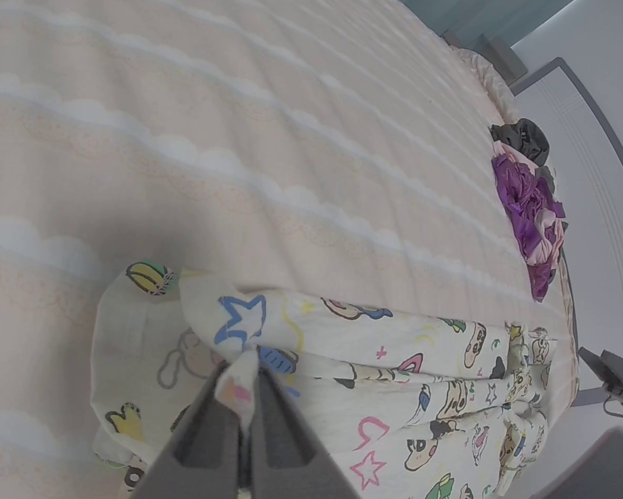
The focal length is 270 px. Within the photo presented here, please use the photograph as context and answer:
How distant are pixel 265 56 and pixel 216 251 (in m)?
0.183

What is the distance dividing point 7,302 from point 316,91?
26.4 centimetres

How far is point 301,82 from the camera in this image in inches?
8.44

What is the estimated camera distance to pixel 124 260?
0.325ft

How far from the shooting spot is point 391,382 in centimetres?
13.9

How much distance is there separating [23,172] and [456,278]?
351 mm

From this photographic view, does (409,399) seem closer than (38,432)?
No

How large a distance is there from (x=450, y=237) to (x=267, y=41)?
27.4 centimetres

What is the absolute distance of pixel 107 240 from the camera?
0.315 feet

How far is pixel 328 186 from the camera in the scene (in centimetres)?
19.2

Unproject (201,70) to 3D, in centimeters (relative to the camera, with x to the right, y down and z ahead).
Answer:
(-7.1, -12.5, 15.2)

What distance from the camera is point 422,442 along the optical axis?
0.509 feet

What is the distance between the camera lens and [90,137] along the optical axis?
0.098 metres

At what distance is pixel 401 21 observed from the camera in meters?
0.608

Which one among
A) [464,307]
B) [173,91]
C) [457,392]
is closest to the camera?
[173,91]

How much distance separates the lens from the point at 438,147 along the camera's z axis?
35.7cm

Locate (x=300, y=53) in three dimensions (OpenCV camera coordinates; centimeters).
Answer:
(-0.1, -19.5, 23.2)

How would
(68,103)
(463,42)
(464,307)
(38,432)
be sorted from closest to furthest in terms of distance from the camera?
(38,432)
(68,103)
(464,307)
(463,42)

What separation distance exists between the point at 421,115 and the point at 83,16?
0.410 meters

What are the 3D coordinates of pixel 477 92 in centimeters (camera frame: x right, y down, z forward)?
(64.0, -54.3, 84.8)

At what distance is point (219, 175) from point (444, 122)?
43.4cm

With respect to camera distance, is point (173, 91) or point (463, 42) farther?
point (463, 42)

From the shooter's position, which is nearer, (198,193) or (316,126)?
(198,193)
